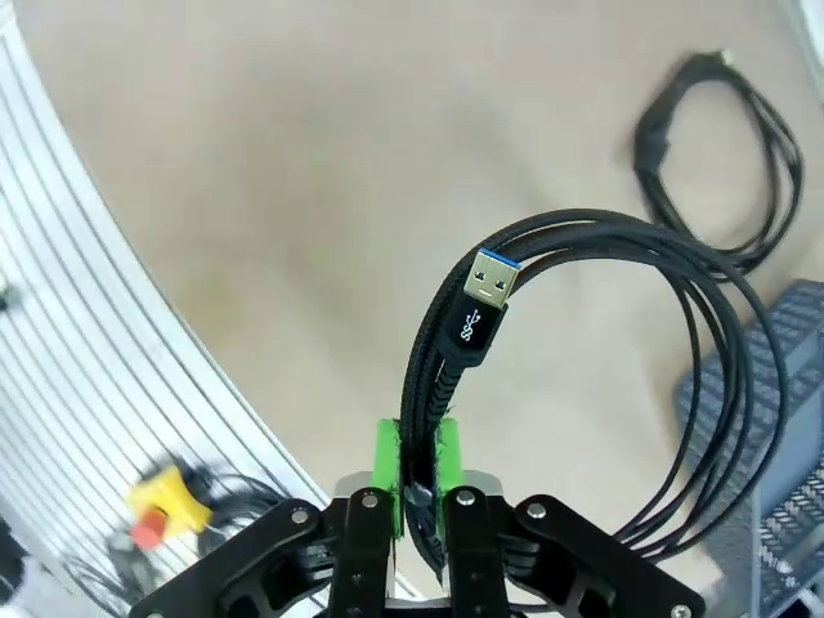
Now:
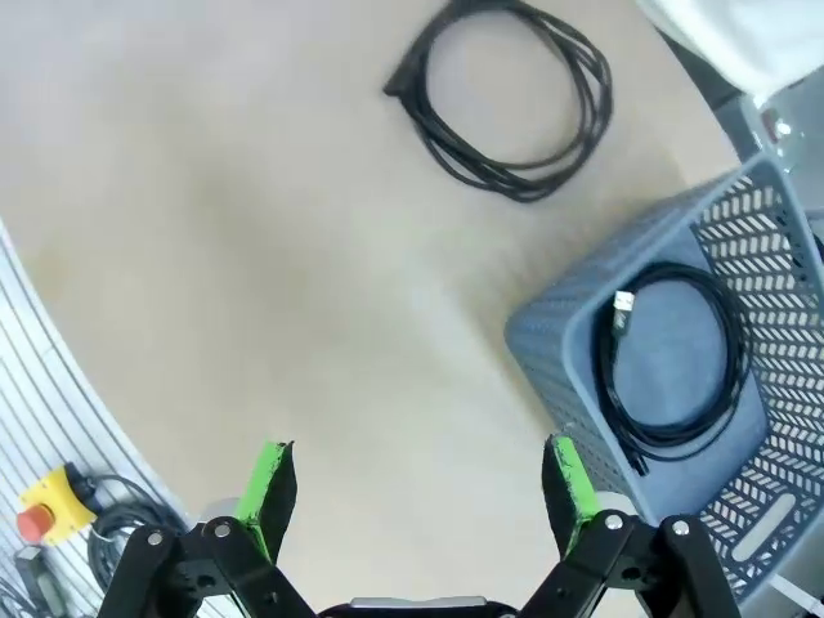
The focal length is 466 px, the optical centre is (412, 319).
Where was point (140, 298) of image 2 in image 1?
[339, 346]
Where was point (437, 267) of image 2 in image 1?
[636, 338]
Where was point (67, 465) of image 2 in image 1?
[178, 462]
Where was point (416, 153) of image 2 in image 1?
hidden
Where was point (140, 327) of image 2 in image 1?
[336, 376]
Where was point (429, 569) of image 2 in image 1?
hidden
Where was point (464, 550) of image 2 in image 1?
hidden
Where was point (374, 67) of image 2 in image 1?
[612, 124]
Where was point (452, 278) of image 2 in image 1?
[645, 349]
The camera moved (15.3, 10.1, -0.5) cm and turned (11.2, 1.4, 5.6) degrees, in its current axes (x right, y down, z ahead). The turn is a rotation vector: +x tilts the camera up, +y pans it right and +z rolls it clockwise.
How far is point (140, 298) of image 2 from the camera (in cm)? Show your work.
Same point in image 1: (339, 346)
Lens distortion: too large to triangulate
Depth ≈ 31.2 cm
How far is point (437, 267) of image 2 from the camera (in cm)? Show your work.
Same point in image 1: (636, 338)
Lens distortion: too large to triangulate
Depth ≈ 33.7 cm
